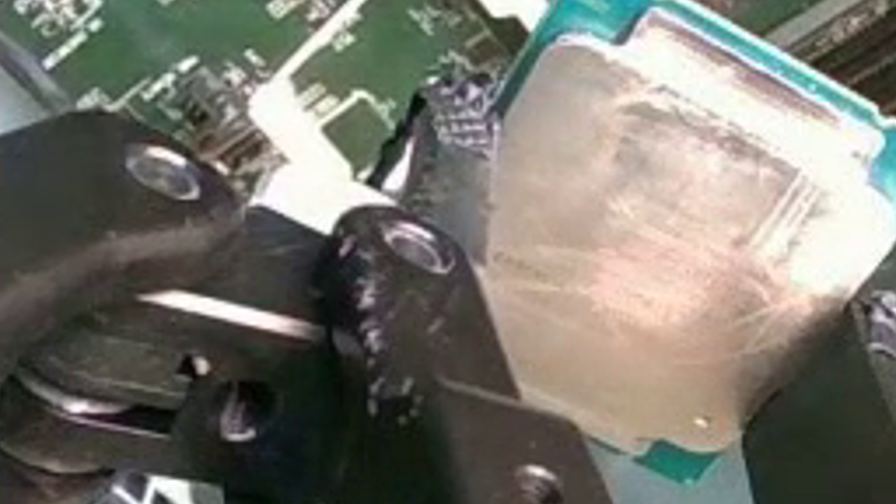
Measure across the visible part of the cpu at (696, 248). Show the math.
Actual span ≈ 4.0 cm
Opposite edges: (490, 129), (820, 320)
Span in pixels = sqrt((820 - 490)^2 + (320 - 129)^2) = 381 px
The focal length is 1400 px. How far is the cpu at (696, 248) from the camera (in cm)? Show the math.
Depth = focal length * actual span / span in pixels = 1400 * 4.0 / 381 = 14.7 cm
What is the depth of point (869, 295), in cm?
15.1
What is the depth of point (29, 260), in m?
0.089
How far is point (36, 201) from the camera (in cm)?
9.4
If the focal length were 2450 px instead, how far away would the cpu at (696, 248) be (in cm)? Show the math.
Depth = focal length * actual span / span in pixels = 2450 * 4.0 / 381 = 25.7 cm
